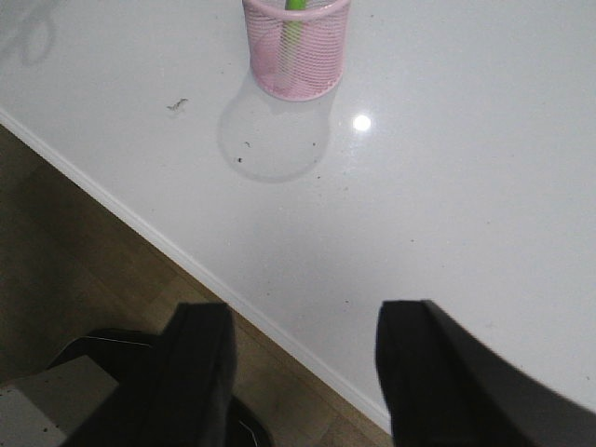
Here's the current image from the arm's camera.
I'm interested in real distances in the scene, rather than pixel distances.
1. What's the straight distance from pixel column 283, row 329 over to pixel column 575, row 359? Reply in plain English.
In the real scene, pixel column 283, row 329 and pixel column 575, row 359 are separated by 19.9 centimeters, point to point.
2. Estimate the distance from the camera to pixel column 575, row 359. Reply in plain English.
The distance between the lens and pixel column 575, row 359 is 31.4 centimeters.
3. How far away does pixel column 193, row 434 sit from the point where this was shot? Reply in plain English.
The z-distance from the camera to pixel column 193, row 434 is 7.5 centimeters.
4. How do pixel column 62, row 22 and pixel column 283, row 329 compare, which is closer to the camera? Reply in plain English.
Of pixel column 62, row 22 and pixel column 283, row 329, the lower depth value goes to pixel column 283, row 329.
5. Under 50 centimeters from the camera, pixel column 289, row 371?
no
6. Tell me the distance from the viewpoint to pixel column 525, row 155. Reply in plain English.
From the lens, pixel column 525, row 155 is about 37.1 centimeters away.
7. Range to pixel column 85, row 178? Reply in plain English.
The estimated depth of pixel column 85, row 178 from the camera is 36.6 centimeters.
